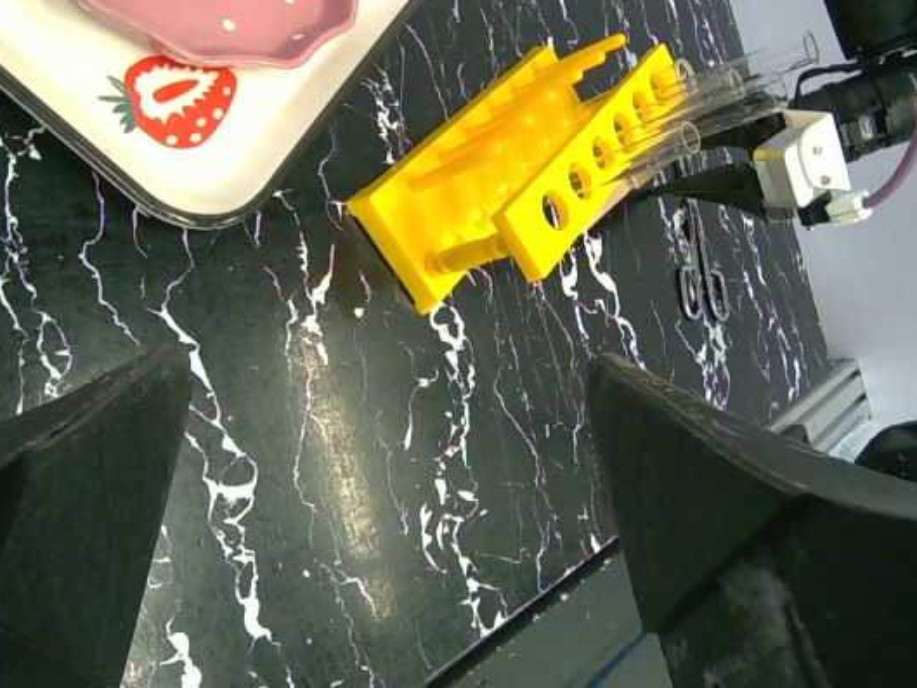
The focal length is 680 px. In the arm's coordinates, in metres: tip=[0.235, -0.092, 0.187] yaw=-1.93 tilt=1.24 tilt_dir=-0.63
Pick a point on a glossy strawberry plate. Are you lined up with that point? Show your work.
Glossy strawberry plate: pixel (117, 71)
Going straight down, the gripper lands at: (134, 414)
Offset right in the image ≈ -0.028 m
Offset up in the image ≈ 0.150 m
Image right, in the arm's axes = (cos(yaw), sin(yaw)) = (cos(-1.93), sin(-1.93)) = (-0.352, -0.936)
Image up, in the arm's axes = (-sin(yaw), cos(yaw)) = (0.936, -0.352)
Move = offset right × image right + offset up × image up = -0.028 × (-0.352, -0.936) + 0.150 × (0.936, -0.352) = (0.150, -0.027) m
New position = tip + move = (0.235, -0.092) + (0.150, -0.027) = (0.385, -0.119) m
Length of the move = √(0.150² + (-0.027)²) = 0.152 m
Lined up (within 0.02 m)? 0.152 ≥ 0.02, so no
